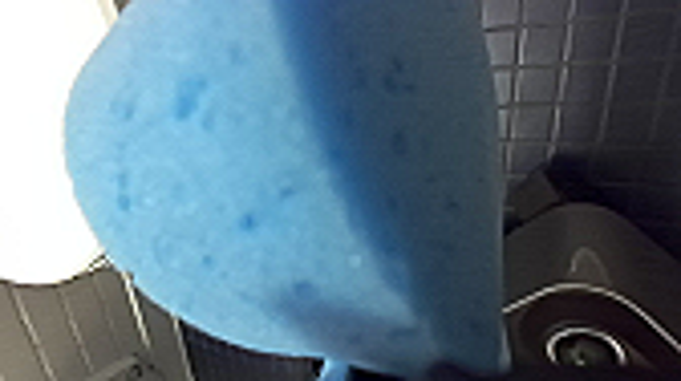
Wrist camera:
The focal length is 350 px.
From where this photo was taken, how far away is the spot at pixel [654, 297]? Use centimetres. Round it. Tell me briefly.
Estimated at 27 cm.
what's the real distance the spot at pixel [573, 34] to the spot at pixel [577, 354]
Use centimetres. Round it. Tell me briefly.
I'd say 39 cm.
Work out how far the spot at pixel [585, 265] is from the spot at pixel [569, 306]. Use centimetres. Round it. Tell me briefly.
About 4 cm apart.
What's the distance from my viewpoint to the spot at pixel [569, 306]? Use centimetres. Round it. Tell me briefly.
Close to 29 cm.
